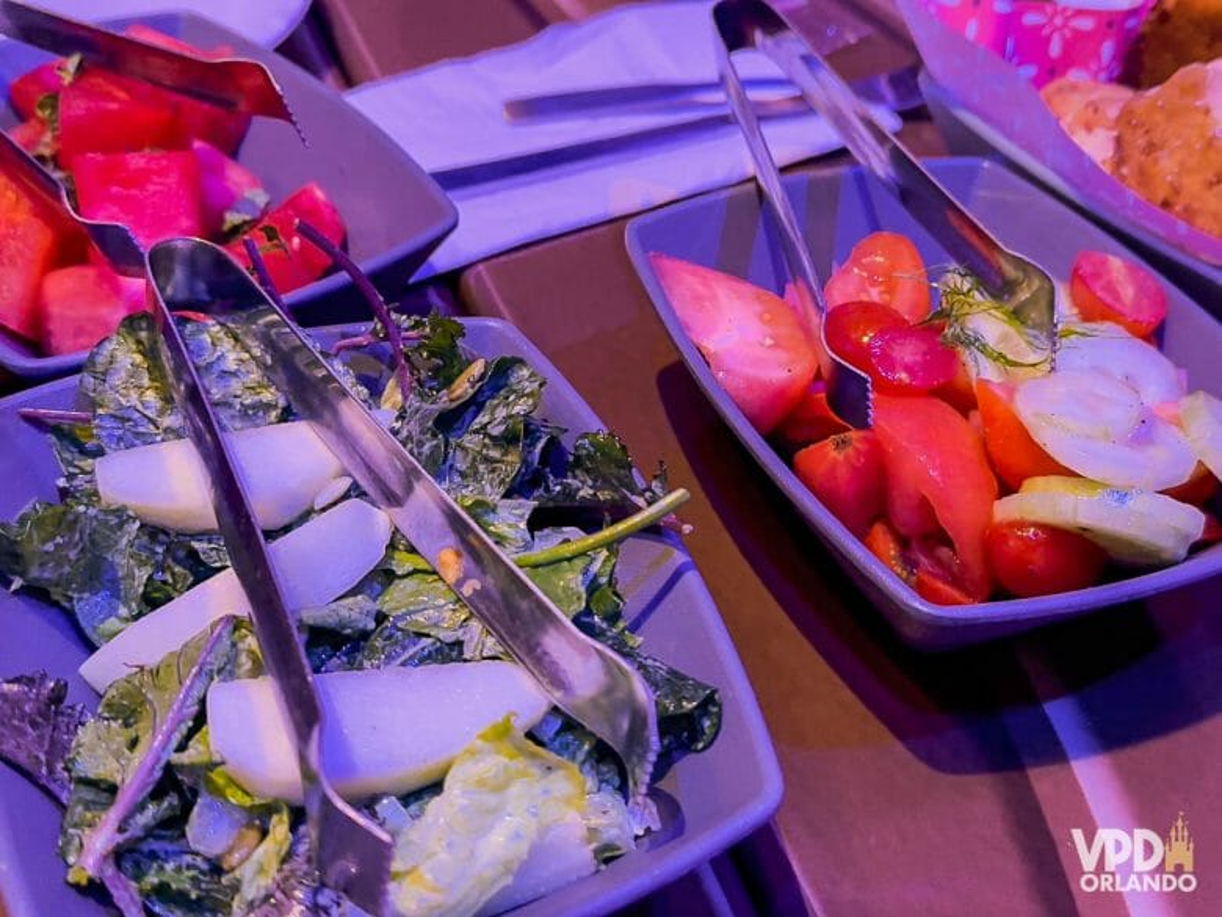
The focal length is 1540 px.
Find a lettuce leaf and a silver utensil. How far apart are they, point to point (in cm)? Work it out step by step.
Lettuce leaf: pixel (137, 750), depth: about 33.2 cm
Silver utensil: pixel (265, 593), depth: about 33.6 cm
Offset in the image plane: about 4.3 cm
Depth offset = 33.6 - 33.2 = 0.4 cm
Straight-line distance = sqrt(offset in the image plane^2 + depth offset^2) = sqrt(4.3^2 + 0.4^2) = 4.3 cm
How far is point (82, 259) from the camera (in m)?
0.455
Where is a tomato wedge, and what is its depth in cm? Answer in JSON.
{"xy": [942, 474], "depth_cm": 39.3}
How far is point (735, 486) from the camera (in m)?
0.440
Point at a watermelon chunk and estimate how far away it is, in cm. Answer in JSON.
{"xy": [141, 192], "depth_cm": 46.0}
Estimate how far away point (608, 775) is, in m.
0.341
